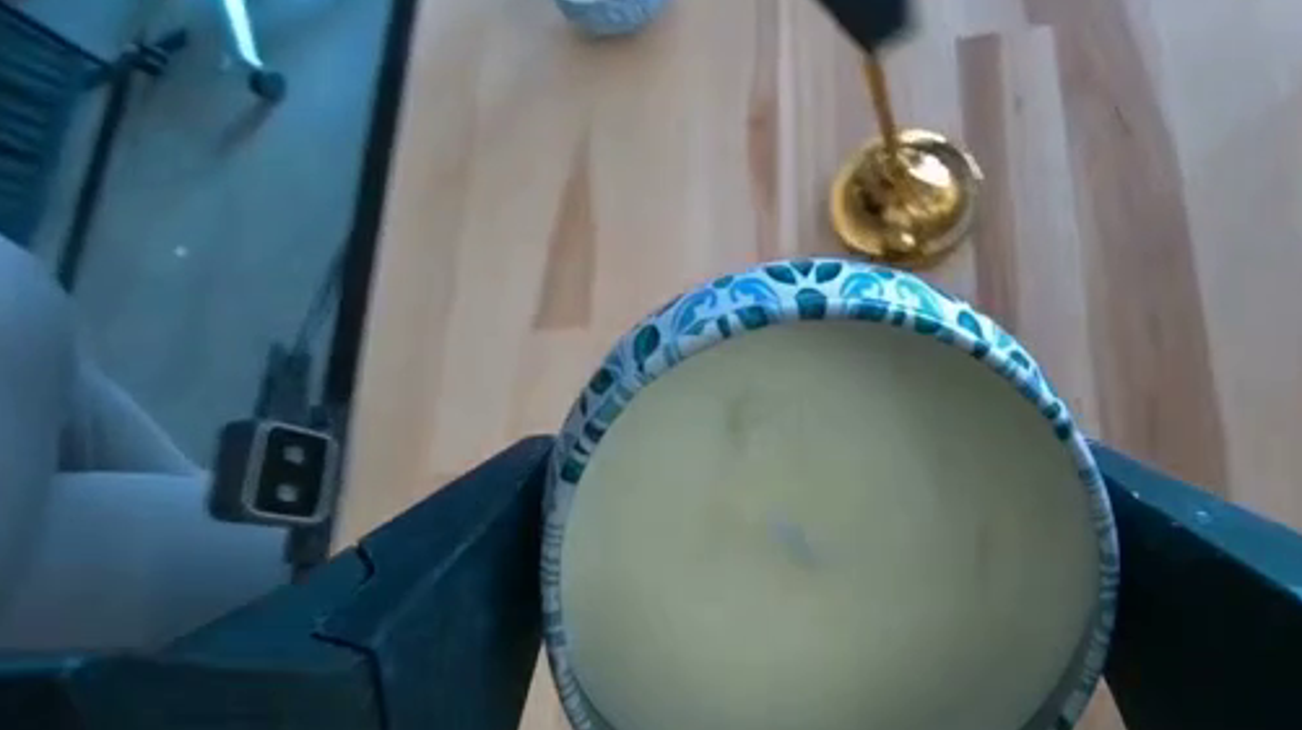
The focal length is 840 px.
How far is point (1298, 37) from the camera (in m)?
0.360
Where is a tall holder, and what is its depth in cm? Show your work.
Location: (908, 183)
Edges: (857, 153), (978, 184)
Size in pixels = sqrt((978 - 857)^2 + (184 - 153)^2) = 125 px
Real size ≈ 5.7 cm
Depth = focal length * real size / size in pixels = 840 * 5.7 / 125 = 38.3 cm
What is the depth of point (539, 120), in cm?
46.4
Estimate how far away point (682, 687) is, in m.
0.093
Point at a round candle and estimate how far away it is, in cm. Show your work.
Location: (832, 533)
Edges: (562, 557), (1095, 557)
Size in pixels = 1095 - 562 = 533 px
Real size ≈ 5.5 cm
Depth = focal length * real size / size in pixels = 840 * 5.5 / 533 = 8.7 cm
